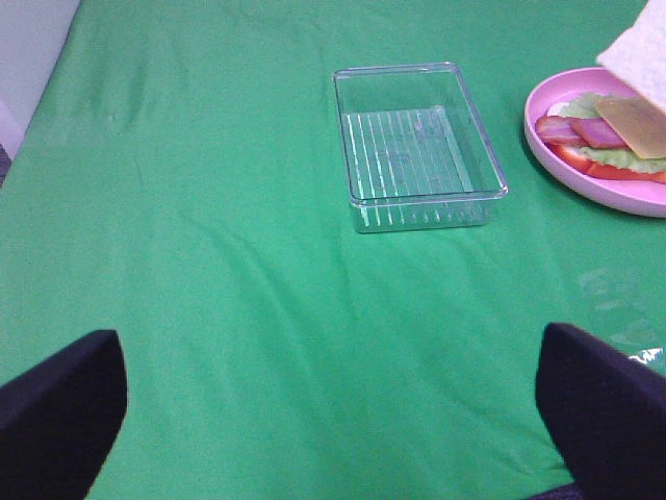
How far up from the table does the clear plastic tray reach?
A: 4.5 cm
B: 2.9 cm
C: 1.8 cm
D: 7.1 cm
A
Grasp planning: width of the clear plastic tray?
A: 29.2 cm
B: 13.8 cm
B
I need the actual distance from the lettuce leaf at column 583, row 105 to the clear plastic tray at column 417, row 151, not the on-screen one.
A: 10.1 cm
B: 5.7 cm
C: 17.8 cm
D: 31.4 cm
C
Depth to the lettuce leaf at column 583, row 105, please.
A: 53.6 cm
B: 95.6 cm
A
